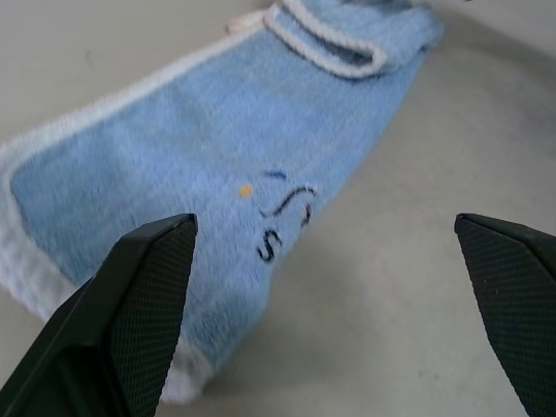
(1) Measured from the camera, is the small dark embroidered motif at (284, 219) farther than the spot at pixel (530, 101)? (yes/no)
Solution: No.
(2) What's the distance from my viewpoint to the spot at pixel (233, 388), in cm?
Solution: 13.1
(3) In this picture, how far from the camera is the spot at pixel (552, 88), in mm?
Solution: 331
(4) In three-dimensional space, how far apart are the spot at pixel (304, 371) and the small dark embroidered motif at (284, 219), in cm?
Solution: 5.9
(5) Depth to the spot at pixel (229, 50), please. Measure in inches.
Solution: 9.5
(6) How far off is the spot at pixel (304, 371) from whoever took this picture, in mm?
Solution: 142
